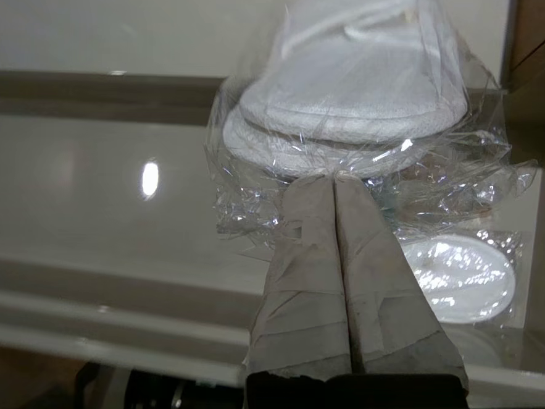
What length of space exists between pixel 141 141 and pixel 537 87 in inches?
21.07

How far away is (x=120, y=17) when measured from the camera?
416 millimetres

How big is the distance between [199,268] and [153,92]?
26.5cm

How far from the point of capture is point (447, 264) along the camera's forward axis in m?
0.50

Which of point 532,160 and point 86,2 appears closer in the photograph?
point 86,2

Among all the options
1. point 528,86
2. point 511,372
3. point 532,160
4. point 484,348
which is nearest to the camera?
point 528,86

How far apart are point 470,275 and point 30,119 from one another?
2.376ft

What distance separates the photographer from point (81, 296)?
0.55m

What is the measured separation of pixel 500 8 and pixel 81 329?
20.44 inches

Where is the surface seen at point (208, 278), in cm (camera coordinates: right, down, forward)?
(-9.7, 11.6, 61.9)

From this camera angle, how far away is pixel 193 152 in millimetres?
620

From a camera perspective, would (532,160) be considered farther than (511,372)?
Yes

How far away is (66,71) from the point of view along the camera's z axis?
0.43m

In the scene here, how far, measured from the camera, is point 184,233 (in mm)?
625

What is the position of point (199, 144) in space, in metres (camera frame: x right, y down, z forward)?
(-0.110, -0.090, 0.617)

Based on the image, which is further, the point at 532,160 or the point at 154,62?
the point at 532,160

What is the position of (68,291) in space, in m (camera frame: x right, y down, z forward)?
(-0.281, 0.121, 0.563)

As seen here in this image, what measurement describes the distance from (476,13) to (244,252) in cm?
42.2

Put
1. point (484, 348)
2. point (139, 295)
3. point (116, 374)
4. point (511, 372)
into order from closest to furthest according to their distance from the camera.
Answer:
point (511, 372), point (484, 348), point (139, 295), point (116, 374)

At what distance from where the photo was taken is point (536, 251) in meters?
0.50

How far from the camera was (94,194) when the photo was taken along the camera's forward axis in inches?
25.96

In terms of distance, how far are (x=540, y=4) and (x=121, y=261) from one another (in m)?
0.62

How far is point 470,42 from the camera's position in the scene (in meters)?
0.34
